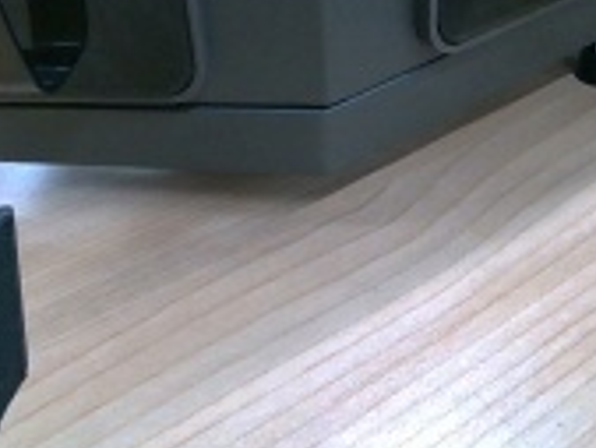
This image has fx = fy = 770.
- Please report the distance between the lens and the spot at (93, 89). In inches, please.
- 6.7 in, roughly.
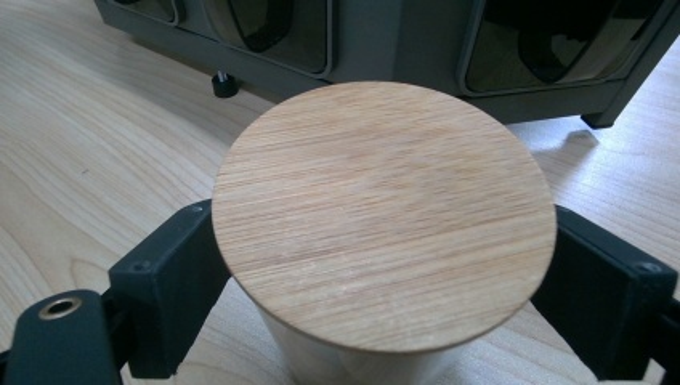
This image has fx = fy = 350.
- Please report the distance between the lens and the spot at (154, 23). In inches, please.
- 8.6 in, roughly.
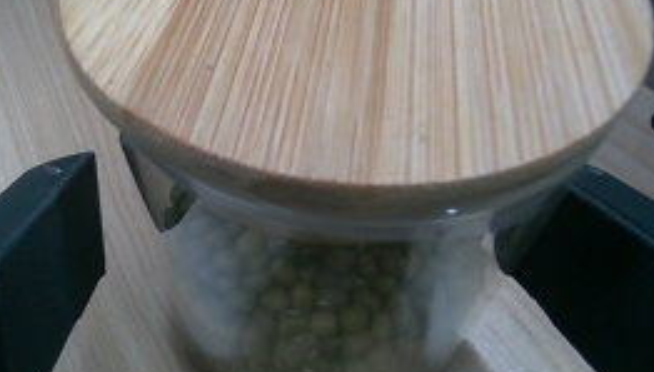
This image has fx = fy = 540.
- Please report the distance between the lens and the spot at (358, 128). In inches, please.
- 2.0 in, roughly.
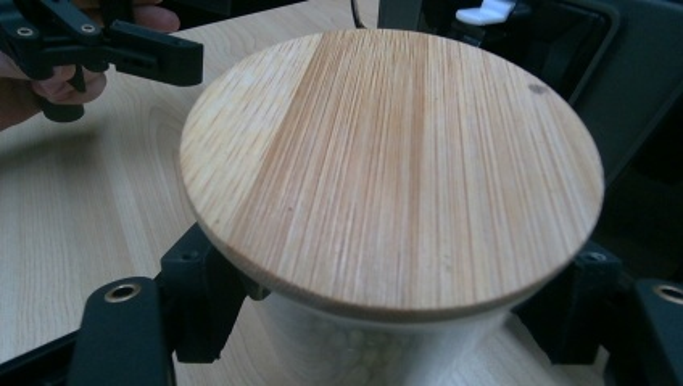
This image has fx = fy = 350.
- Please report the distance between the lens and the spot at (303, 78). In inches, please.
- 3.1 in, roughly.
